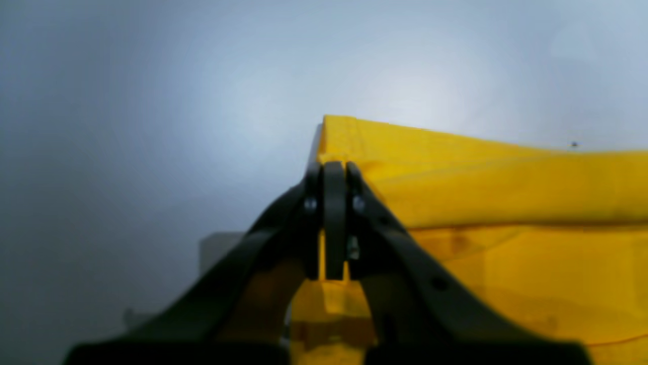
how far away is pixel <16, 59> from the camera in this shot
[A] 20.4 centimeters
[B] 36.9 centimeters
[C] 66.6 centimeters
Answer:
[A] 20.4 centimeters
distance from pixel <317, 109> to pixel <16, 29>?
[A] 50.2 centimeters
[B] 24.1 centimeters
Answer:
[B] 24.1 centimeters
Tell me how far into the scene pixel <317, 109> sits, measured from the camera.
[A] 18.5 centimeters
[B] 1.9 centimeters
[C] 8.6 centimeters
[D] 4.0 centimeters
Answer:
[A] 18.5 centimeters
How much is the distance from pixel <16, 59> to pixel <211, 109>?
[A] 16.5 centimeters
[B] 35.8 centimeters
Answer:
[A] 16.5 centimeters
